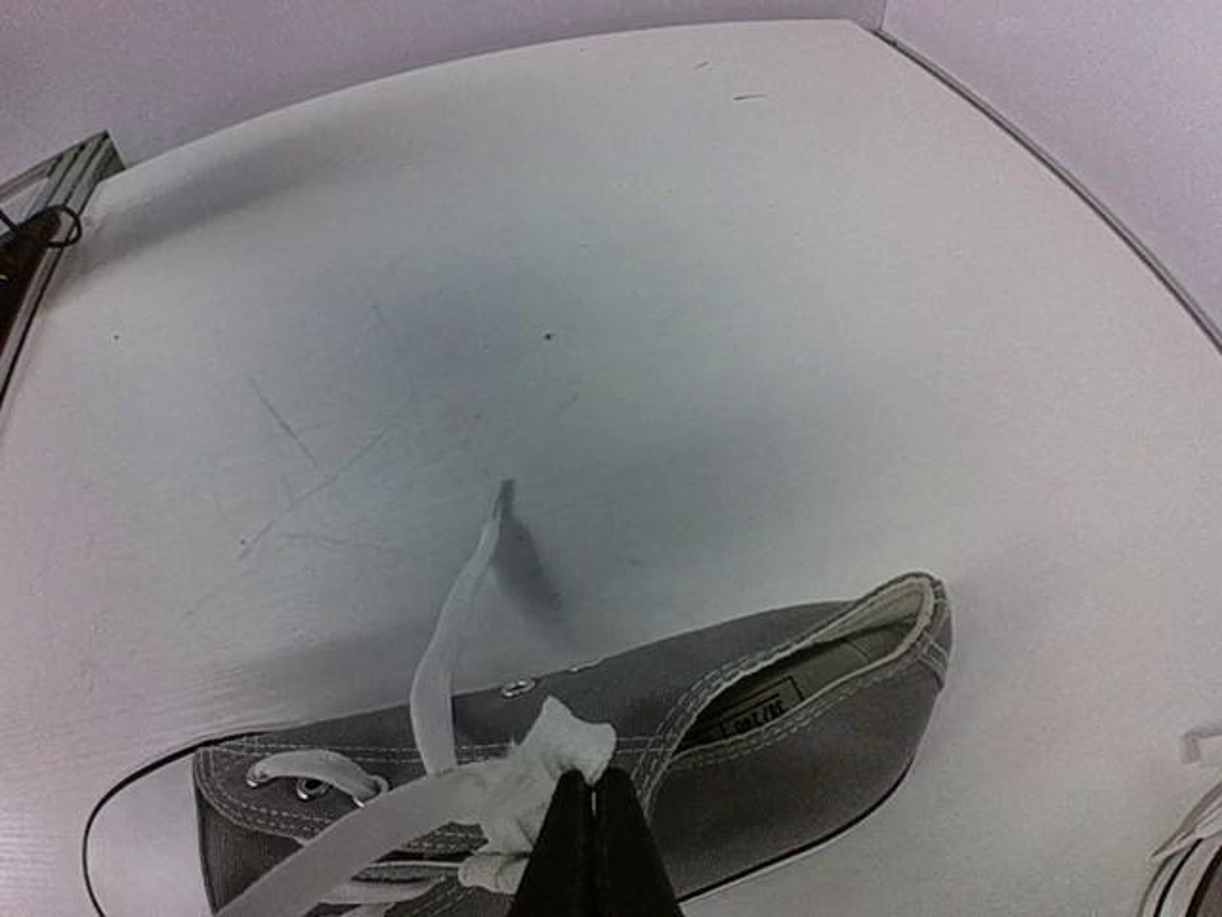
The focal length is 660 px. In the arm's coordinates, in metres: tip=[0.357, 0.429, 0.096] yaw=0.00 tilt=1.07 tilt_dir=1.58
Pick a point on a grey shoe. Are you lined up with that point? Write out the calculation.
Grey shoe: at (781, 755)
Spot straight below the gripper: (611, 822)
Gap right in the picture ≈ 0.041 m
Gap up in the picture ≈ 0.012 m
Picture right, in the arm's axes = (cos(yaw), sin(yaw)) = (cos(0.00), sin(0.00)) = (1.000, 0.000)
Picture up, in the arm's axes = (-sin(yaw), cos(yaw)) = (0.000, 1.000)
Move = gap right * picture right + gap up * picture up = 0.041 * (1.000, 0.000) + 0.012 * (0.000, 1.000) = (0.041, 0.012) m
Goal = tip + move = (0.357, 0.429) + (0.041, 0.012) = (0.398, 0.441) m
Distance to move = sqrt(0.041^2 + 0.012^2) = 0.043 m
Lined up (within 0.02 m)? 0.043 >= 0.02, so no
